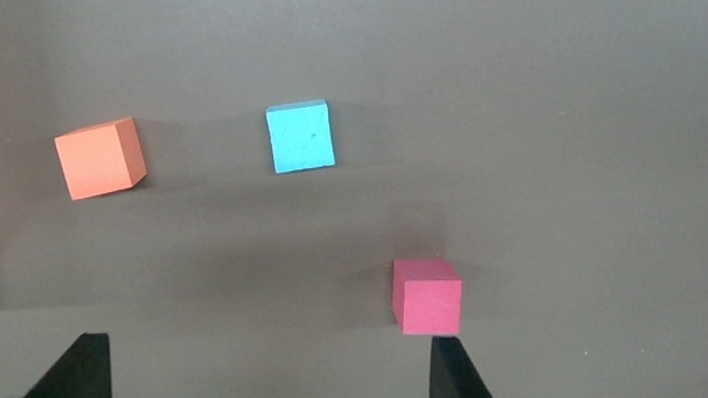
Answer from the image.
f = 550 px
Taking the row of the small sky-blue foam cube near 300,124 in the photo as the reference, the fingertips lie below it.
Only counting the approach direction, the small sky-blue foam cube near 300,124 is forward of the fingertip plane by 13.9 inches.
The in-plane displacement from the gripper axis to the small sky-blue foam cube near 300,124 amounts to 0.1 inches to the right and 2.0 inches up.
